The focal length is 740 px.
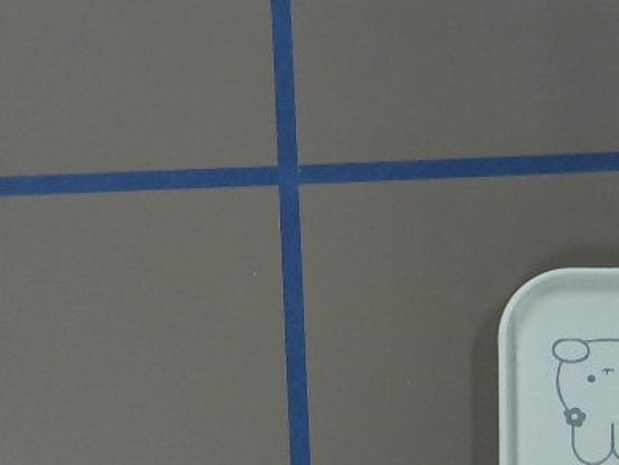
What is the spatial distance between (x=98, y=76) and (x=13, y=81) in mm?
43

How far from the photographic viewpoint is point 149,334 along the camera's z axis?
1.196 feet

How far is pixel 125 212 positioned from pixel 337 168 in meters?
0.108

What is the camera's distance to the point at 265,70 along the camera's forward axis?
370mm

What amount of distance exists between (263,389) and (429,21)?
0.663ft

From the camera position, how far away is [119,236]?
36.6 centimetres

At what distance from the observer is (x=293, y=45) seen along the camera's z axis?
370 millimetres

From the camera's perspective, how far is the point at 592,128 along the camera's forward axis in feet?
1.208

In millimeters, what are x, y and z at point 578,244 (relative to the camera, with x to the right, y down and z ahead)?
(134, 6, 366)

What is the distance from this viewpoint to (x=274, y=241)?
36.6 cm

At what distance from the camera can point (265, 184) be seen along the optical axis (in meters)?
0.367

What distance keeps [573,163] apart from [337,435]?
179 millimetres

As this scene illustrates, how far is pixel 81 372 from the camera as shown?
1.194 feet

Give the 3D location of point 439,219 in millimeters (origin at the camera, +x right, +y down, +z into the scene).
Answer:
(65, -7, 366)

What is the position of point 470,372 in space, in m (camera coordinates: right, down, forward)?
(0.080, 0.069, 0.363)

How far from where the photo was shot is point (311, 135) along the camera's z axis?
1.208ft

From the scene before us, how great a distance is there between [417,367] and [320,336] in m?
0.050

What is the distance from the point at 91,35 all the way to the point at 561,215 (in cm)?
25.1
